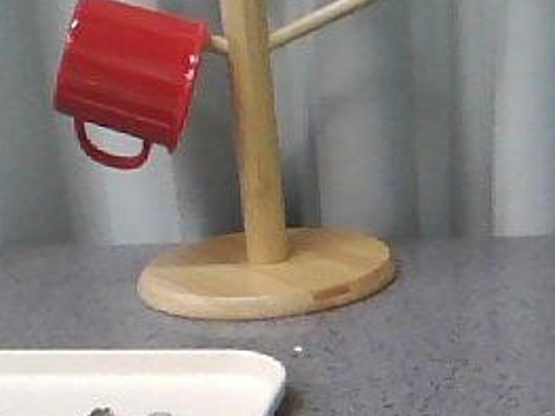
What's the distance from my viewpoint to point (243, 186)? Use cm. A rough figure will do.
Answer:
59 cm
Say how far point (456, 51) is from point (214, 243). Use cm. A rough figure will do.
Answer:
19 cm
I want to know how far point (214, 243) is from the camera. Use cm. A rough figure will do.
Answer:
65 cm
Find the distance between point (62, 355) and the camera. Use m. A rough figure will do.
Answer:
0.48 m
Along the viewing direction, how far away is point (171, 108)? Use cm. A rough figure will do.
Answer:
55 cm
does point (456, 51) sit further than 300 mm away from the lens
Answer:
yes
